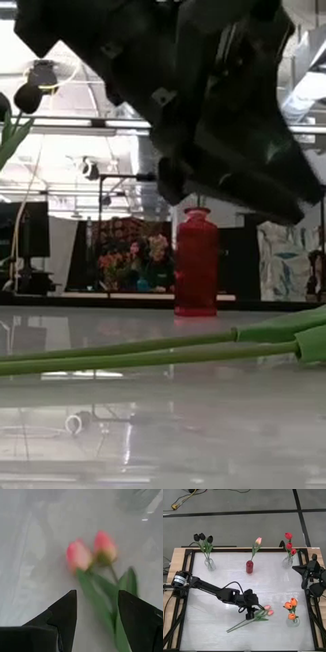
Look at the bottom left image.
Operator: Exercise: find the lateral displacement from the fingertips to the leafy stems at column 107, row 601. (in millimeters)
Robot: Right by 20 mm
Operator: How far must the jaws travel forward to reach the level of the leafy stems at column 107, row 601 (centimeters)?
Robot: 6.8 cm
